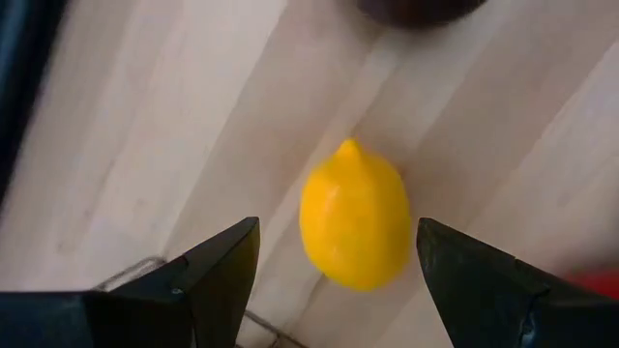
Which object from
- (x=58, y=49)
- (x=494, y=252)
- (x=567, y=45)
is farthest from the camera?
(x=58, y=49)

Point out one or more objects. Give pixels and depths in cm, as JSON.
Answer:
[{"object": "yellow lemon", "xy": [355, 227], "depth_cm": 12.8}]

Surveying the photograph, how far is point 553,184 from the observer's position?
0.162m

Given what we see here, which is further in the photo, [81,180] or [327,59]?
[81,180]

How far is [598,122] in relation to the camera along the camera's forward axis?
0.503ft

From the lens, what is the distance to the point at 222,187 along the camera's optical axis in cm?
17.9

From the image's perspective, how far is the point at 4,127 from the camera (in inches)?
6.83

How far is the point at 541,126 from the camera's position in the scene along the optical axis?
6.15 inches

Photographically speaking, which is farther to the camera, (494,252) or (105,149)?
(105,149)

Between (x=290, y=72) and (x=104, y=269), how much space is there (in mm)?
171

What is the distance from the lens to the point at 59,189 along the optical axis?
189mm

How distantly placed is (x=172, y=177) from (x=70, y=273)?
103 millimetres

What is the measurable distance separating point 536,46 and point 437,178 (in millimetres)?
77

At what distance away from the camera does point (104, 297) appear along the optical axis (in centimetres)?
3.9

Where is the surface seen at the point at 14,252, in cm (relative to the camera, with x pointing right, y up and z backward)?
(-19.5, -4.9, -20.3)

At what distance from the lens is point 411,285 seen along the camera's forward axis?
18.3 centimetres

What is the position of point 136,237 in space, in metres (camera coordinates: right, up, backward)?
(-0.108, -0.037, -0.192)

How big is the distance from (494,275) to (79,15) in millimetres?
215
